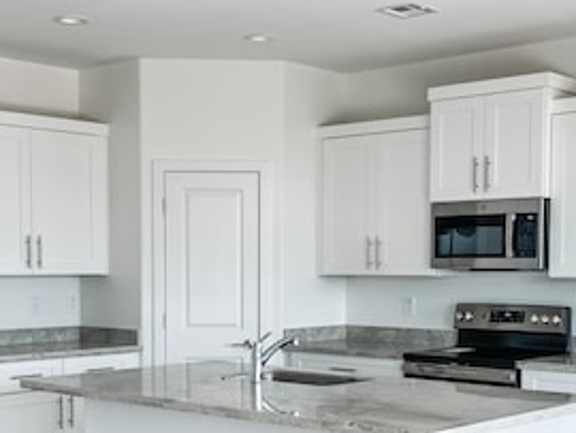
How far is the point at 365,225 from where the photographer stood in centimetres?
626

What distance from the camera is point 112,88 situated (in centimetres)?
644

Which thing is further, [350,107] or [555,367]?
[350,107]

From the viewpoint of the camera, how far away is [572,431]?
3.76 meters

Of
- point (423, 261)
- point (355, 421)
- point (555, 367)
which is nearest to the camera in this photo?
point (355, 421)

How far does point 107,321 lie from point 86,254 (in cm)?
44

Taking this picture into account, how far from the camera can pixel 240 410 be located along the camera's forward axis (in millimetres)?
3426

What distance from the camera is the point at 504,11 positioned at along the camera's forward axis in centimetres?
508

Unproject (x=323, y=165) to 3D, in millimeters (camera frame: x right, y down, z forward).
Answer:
(216, -305, 6490)

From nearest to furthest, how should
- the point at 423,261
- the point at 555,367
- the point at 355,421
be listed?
the point at 355,421, the point at 555,367, the point at 423,261

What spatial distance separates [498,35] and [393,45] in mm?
600

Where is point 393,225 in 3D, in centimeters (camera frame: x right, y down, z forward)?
(61, 5, 613)

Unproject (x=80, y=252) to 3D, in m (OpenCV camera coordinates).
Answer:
(-1.23, 0.22, 6.27)

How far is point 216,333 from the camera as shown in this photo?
624 centimetres

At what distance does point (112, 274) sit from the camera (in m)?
6.40

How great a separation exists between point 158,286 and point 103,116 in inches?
43.8

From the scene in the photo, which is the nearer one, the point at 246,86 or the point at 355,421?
the point at 355,421

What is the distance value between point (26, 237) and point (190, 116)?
1180 millimetres

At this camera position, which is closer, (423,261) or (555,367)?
(555,367)

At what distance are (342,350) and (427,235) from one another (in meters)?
0.83

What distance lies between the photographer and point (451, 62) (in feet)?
20.4

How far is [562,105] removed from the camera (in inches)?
212

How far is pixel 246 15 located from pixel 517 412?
2.66 metres
